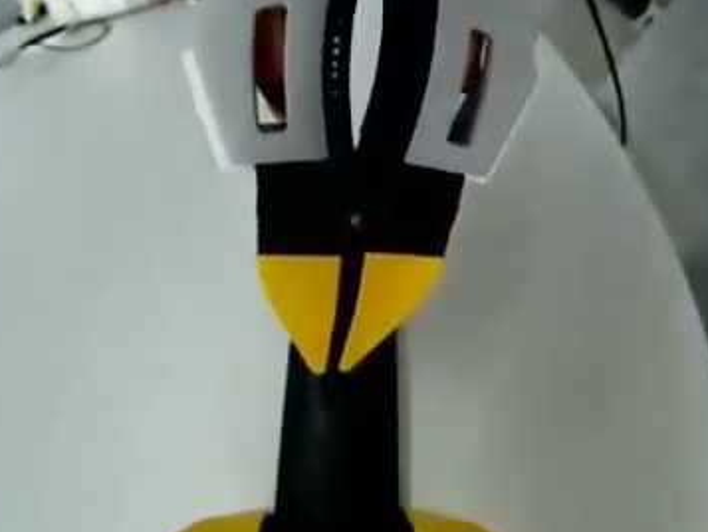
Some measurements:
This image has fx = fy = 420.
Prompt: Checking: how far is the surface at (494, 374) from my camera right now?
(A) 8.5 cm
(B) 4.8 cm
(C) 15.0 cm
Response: (C) 15.0 cm

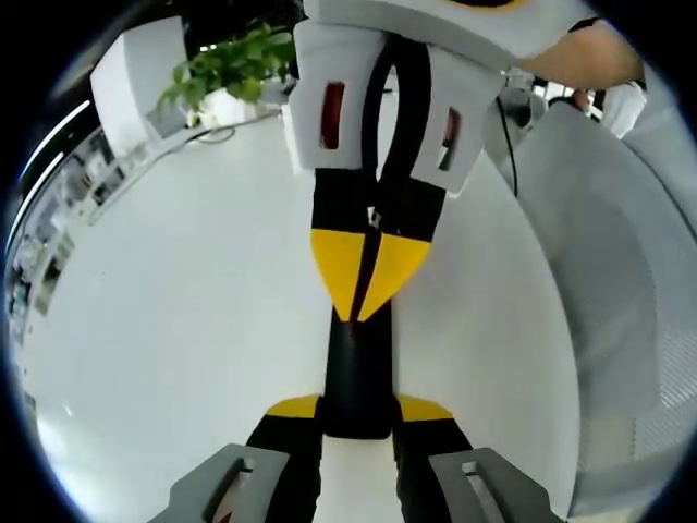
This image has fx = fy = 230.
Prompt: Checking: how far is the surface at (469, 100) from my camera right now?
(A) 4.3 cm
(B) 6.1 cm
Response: (B) 6.1 cm

